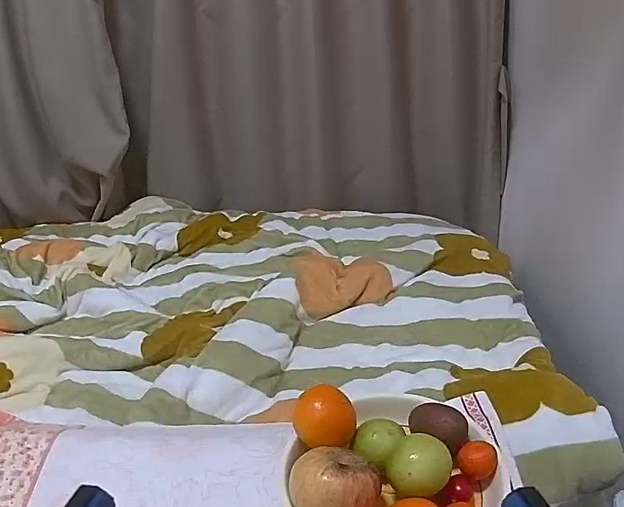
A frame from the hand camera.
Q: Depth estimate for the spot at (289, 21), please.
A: 129.4 cm.
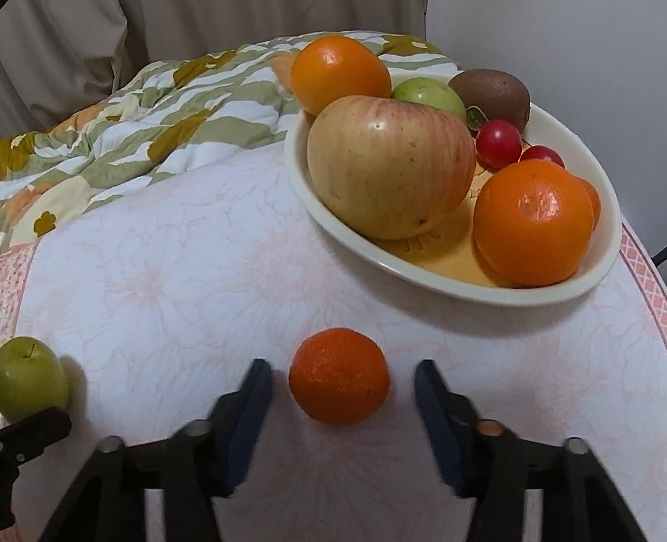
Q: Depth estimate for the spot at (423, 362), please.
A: 10.6 cm.
